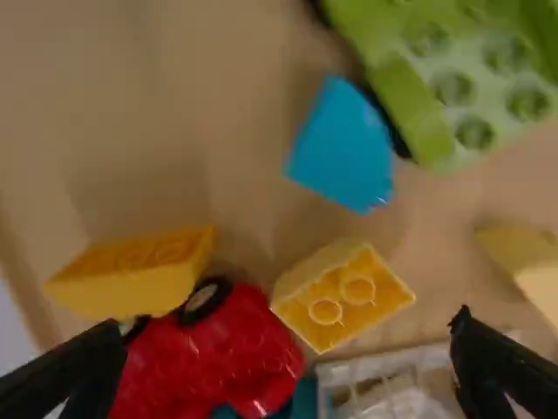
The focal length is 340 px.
Quick one: tapping the yellow block at 120,279 to move it nearer the blue block at 340,159. left or right side, as seen in the image? left
Suppose a light puff of air blows the yellow block at 120,279 slightly toward the camera's left. Do the yellow block at 120,279 and the blue block at 340,159 end up closer together or further apart? further apart
